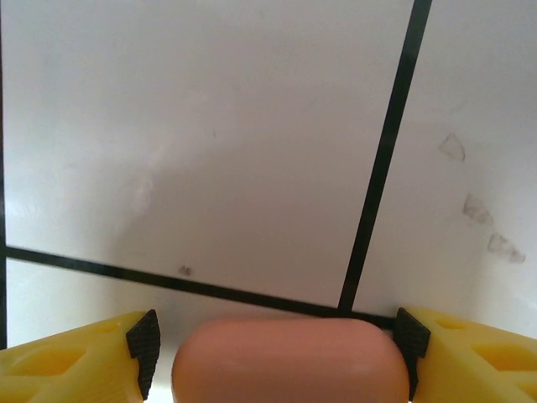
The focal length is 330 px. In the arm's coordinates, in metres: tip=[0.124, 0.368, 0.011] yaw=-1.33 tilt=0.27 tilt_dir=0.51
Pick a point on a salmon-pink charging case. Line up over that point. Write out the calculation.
Salmon-pink charging case: pixel (289, 362)
Going straight down, the gripper lands at: (275, 327)
Offset right in the picture: about 0.004 m
Offset up in the picture: about 0.001 m
Picture right, in the arm's axes = (cos(yaw), sin(yaw)) = (cos(-1.33), sin(-1.33)) = (0.238, -0.971)
Picture up, in the arm's axes = (-sin(yaw), cos(yaw)) = (0.971, 0.238)
Move = offset right * picture right + offset up * picture up = 0.004 * (0.238, -0.971) + 0.001 * (0.971, 0.238) = (0.002, -0.004) m
Goal = tip + move = (0.124, 0.368) + (0.002, -0.004) = (0.126, 0.364) m
Length of the move = sqrt(0.002^2 + (-0.004)^2) = 0.004 m
Lined up before moving (within 0.02 m)? 0.004 < 0.02, so yes
